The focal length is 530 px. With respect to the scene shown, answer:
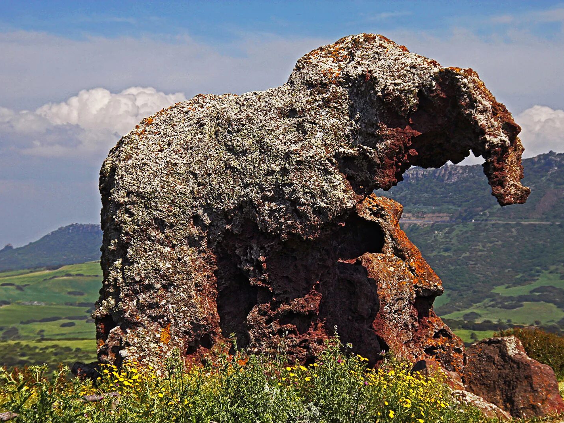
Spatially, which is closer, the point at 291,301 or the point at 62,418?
the point at 62,418

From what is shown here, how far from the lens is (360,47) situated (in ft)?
47.1

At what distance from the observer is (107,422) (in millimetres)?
7841

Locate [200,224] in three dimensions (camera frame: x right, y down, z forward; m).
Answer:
(-2.17, 0.36, 14.19)

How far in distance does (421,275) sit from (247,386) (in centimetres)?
869

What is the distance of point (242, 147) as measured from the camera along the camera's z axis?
556 inches

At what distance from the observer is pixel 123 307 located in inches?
536

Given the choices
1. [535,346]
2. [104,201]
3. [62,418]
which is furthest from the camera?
[535,346]

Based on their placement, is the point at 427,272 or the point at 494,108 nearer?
the point at 494,108

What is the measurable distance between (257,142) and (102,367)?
23.1 ft

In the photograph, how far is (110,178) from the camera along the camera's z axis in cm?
1524

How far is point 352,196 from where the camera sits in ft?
43.5

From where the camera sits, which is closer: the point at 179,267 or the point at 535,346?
the point at 179,267

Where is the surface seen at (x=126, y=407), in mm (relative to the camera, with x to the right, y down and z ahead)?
(-2409, 3041, 8274)

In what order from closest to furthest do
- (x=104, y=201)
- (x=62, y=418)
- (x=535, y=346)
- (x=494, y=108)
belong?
(x=62, y=418), (x=494, y=108), (x=104, y=201), (x=535, y=346)

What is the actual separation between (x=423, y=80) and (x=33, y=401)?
443 inches

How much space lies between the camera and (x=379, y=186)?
13.9 m

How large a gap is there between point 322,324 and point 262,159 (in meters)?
4.69

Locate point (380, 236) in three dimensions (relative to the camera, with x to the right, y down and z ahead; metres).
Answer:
(3.11, 0.79, 16.80)

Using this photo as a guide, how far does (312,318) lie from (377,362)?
226 centimetres

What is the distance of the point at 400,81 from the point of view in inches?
528

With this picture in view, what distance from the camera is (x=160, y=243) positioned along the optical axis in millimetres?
13909

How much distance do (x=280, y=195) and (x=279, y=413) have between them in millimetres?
6048
